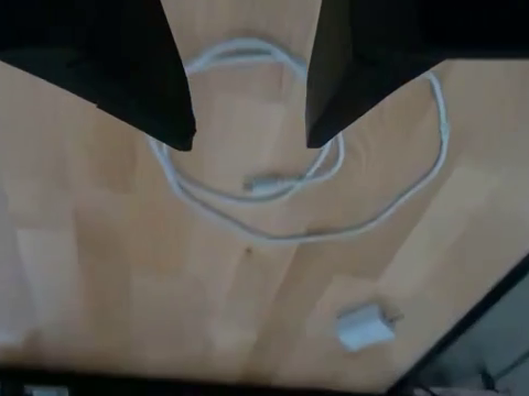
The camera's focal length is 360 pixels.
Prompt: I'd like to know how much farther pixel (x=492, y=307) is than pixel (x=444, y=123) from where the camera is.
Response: 12.2 centimeters, approximately.

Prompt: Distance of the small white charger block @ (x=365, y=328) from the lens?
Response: The small white charger block @ (x=365, y=328) sits about 33.0 centimeters away.

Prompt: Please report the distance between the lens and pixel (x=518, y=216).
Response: Roughly 26.6 centimeters.

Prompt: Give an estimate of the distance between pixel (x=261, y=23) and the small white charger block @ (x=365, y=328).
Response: They're about 27.4 centimeters apart.

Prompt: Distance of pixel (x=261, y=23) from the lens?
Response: Roughly 18.2 centimeters from the viewpoint.

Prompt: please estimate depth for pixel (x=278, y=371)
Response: Its depth is about 41.6 centimeters.

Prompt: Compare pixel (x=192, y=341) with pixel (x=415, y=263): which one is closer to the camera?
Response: pixel (x=415, y=263)

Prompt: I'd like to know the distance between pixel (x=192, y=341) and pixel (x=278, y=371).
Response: 11.3 centimeters

